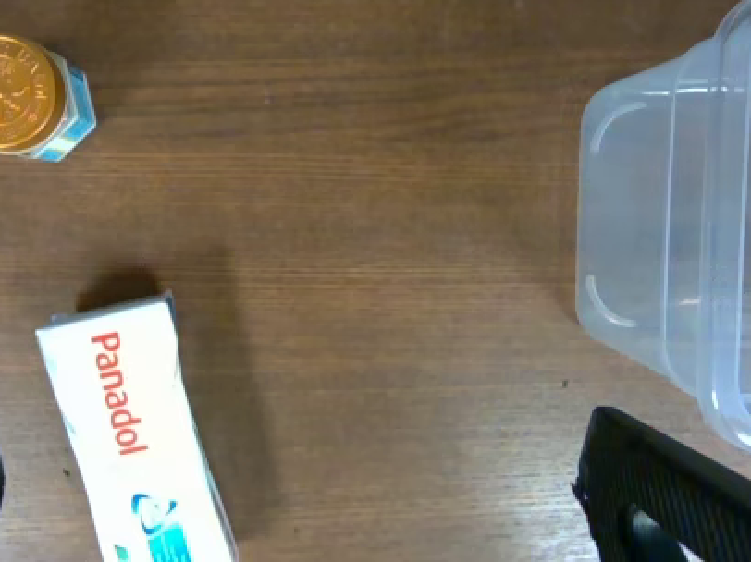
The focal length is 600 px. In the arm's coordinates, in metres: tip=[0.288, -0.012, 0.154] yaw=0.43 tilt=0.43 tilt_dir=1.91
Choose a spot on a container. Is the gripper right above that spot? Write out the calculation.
Container: pixel (731, 204)
Where the gripper would land: (278, 297)
Gap right in the image ~ 0.127 m
Gap up in the image ~ 0.040 m
Image right, in the arm's axes = (cos(yaw), sin(yaw)) = (cos(0.43), sin(0.43)) = (0.909, 0.417)
Image up, in the arm's axes = (-sin(yaw), cos(yaw)) = (-0.417, 0.909)
Move = gap right * image right + gap up * image up = 0.127 * (0.909, 0.417) + 0.040 * (-0.417, 0.909) = (0.099, 0.089) m
New position = tip + move = (0.288, -0.012) + (0.099, 0.089) = (0.387, 0.077) m
Length of the move = sqrt(0.099**2 + 0.089**2) = 0.133 m
Lined up (within 0.02 m)? 0.133 >= 0.02, so no
